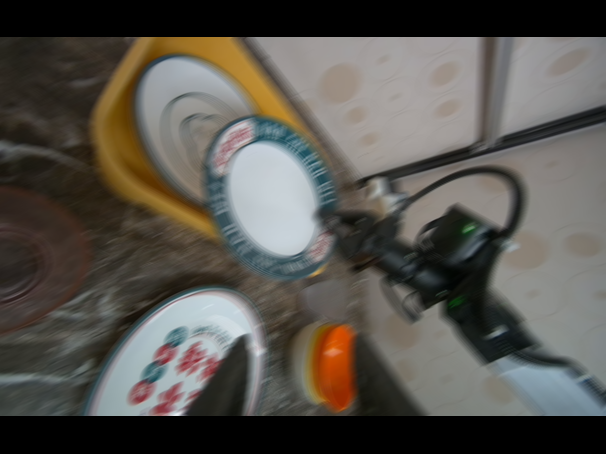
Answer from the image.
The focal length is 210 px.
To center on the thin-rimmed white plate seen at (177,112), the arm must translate left.
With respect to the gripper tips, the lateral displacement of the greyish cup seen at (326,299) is 53 millimetres to the right.
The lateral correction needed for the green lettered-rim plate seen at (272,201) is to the left.
